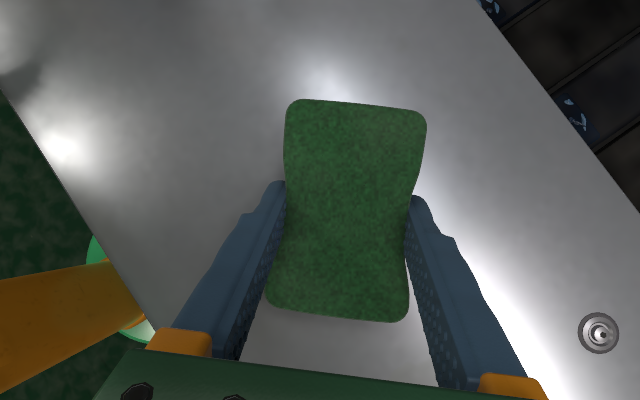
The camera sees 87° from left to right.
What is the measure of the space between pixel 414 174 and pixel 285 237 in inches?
2.49

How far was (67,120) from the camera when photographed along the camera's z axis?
0.617 ft

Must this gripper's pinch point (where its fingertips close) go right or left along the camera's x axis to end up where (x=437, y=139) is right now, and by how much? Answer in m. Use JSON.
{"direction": "right", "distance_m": 0.051}

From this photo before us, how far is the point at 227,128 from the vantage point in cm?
18.5

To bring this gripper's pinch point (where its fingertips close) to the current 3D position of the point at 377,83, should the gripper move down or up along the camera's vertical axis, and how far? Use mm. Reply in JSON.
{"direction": "up", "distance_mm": 65}

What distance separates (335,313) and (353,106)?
9.2 cm

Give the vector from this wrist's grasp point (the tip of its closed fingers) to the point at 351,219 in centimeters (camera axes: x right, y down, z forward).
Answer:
(0.1, 0.7, -1.9)

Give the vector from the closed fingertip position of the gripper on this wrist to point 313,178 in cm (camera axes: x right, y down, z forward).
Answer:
(-1.5, -1.1, -1.8)

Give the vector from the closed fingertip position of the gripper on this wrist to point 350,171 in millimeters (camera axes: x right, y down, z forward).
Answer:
(1, -14, -18)

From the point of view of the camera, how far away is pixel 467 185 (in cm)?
18.0

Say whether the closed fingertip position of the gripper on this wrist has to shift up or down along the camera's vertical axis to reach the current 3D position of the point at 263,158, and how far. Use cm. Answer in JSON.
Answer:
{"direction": "up", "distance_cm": 2.4}

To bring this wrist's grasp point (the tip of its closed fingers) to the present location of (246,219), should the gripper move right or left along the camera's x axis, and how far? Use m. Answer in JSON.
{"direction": "left", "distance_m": 0.040}

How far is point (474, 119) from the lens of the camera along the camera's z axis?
0.182m

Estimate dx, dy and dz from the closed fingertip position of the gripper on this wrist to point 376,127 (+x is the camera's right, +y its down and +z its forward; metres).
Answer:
(0.013, -0.034, -0.017)

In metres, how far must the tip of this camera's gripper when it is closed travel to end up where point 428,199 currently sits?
0.047

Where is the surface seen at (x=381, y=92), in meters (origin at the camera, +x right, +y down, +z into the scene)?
(0.034, -0.059, 0.184)

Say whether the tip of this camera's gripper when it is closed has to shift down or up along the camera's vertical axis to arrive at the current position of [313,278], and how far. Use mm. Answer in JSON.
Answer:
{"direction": "down", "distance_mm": 33}

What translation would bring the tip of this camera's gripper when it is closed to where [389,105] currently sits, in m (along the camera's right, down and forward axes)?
(0.025, -0.053, 0.016)

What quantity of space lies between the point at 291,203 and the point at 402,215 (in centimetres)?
4.9

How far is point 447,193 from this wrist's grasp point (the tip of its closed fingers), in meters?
0.057
